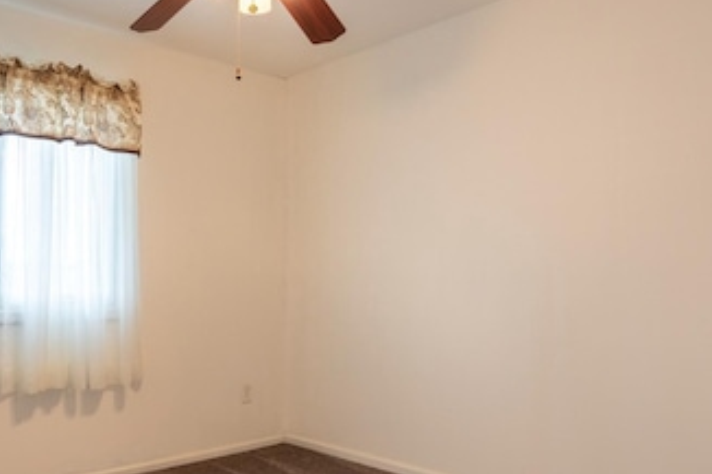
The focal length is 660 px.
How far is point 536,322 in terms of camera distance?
3309 mm

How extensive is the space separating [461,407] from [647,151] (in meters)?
1.51

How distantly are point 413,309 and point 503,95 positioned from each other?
1224 millimetres

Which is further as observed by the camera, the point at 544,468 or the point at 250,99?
the point at 250,99

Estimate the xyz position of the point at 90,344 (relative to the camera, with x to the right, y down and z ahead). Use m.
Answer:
(-1.43, 0.58, 3.33)

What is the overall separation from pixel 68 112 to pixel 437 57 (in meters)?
2.00

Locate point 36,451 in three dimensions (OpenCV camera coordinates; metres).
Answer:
(-1.66, 1.11, 3.15)

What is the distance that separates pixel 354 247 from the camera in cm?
412

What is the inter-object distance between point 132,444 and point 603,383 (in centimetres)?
248

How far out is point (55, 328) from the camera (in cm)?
319

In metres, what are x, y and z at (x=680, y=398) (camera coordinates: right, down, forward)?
(1.31, 0.67, 2.89)

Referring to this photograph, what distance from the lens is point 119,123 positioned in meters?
3.52

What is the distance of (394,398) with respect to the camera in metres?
3.85

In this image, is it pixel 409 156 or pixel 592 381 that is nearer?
pixel 592 381

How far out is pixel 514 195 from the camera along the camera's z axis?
3.43 meters

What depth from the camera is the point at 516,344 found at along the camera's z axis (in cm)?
337

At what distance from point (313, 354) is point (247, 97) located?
176 centimetres

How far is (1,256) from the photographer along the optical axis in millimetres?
3033

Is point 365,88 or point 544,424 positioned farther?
point 365,88

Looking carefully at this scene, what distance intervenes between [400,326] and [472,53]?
1525 mm

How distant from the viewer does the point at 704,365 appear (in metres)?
2.84
